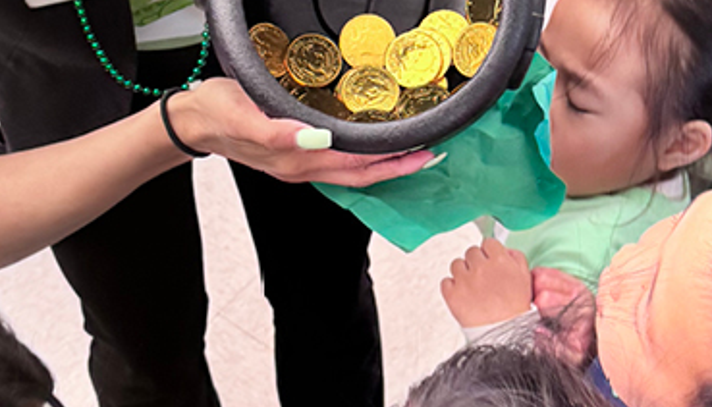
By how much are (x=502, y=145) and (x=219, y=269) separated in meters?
1.04

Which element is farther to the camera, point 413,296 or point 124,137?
point 413,296

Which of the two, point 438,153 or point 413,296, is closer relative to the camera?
point 438,153

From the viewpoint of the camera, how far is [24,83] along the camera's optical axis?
44.7 inches

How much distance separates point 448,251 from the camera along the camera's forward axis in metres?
2.02

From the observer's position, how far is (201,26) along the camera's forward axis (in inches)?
46.7

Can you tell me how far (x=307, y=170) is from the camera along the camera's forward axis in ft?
3.31

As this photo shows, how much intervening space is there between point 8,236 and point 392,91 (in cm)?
34

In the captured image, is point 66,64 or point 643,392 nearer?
point 643,392

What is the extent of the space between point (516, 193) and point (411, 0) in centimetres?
19

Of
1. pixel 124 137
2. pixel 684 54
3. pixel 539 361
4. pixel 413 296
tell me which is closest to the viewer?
pixel 539 361

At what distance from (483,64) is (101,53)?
364 millimetres

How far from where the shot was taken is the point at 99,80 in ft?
3.74

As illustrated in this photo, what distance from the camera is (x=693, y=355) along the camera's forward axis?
0.87 metres

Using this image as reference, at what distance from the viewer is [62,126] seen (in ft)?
3.86

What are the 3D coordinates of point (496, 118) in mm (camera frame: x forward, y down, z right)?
(1061, -72, 120)

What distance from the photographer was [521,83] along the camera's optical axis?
1.03m

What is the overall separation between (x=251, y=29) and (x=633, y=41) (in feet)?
1.43

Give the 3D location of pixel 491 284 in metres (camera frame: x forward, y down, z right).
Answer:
(1.25, 0.08, 0.13)

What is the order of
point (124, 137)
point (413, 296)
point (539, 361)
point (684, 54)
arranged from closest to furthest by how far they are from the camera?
point (539, 361), point (124, 137), point (684, 54), point (413, 296)

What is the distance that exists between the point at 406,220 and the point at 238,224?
42.1 inches

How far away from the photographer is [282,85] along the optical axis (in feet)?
3.33

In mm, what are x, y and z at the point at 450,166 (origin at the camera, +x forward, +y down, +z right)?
(1046, -31, 79)
